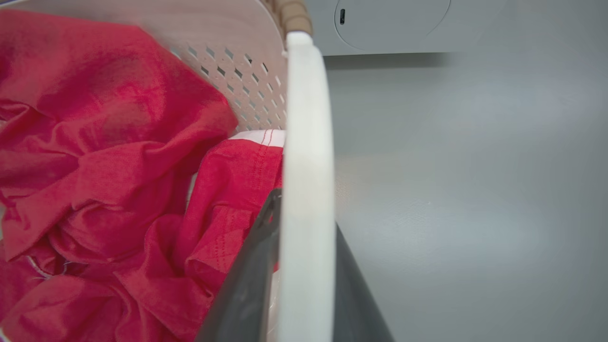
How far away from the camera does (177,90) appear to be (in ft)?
0.551

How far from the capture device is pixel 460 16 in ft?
0.581

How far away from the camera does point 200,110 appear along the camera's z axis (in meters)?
0.177

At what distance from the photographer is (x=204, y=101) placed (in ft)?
0.582

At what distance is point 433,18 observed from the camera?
182 millimetres

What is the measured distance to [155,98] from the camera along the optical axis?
15.8cm

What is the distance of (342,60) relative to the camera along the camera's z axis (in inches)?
9.15

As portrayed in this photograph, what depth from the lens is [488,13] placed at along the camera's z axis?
172mm

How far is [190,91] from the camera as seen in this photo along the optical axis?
0.173m

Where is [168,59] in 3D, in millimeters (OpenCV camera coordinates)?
(-96, -93, 164)
